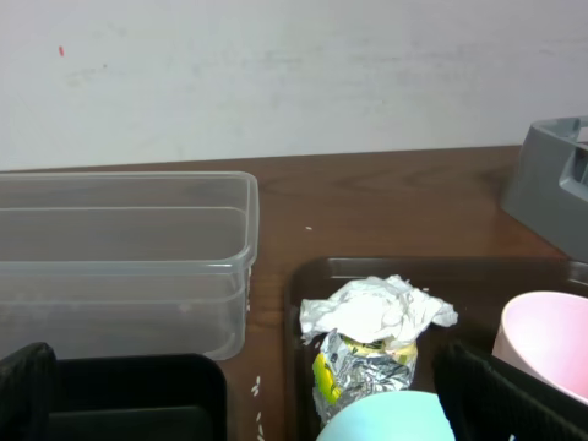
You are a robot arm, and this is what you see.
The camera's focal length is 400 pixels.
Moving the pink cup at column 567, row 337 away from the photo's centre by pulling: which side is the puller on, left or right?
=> right
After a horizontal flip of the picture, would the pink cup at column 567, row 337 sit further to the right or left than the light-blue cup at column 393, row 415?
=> left
